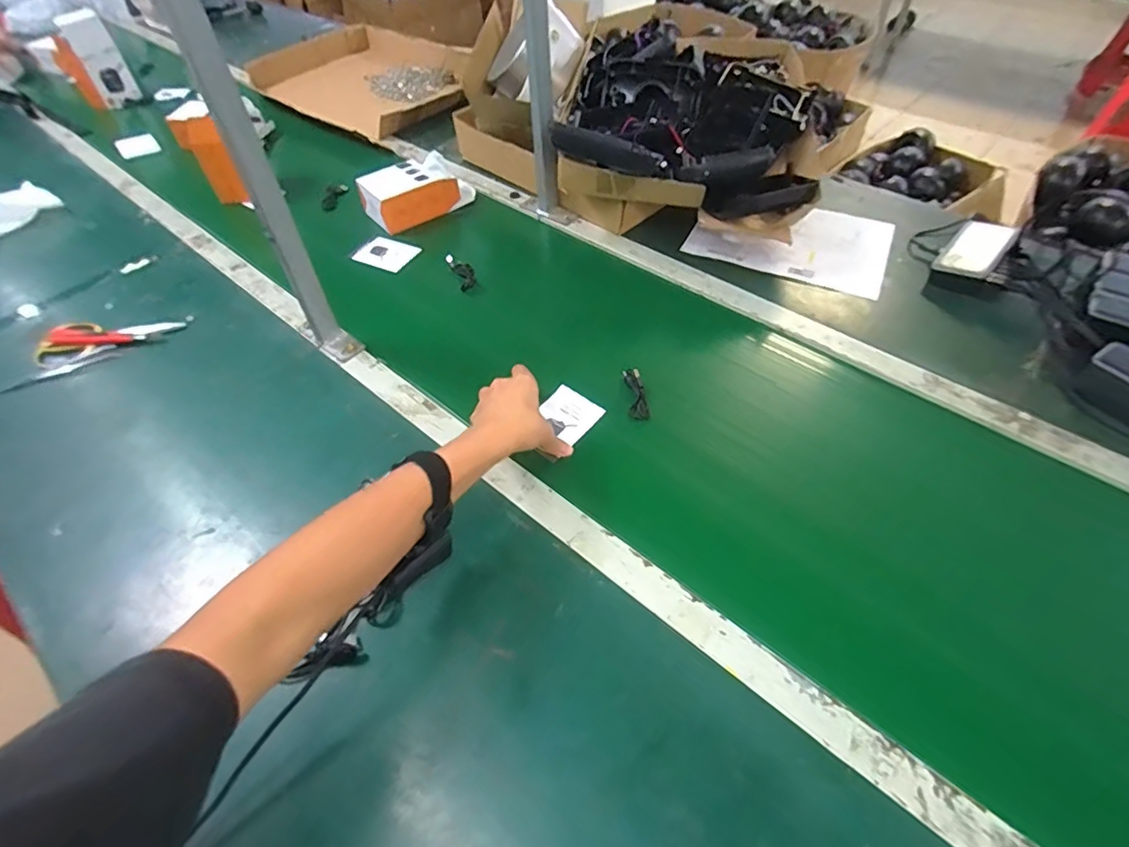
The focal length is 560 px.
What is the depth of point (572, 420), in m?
0.672
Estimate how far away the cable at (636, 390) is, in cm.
70.2
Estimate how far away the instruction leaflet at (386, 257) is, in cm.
92.3
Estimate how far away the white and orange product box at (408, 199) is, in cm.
98.2
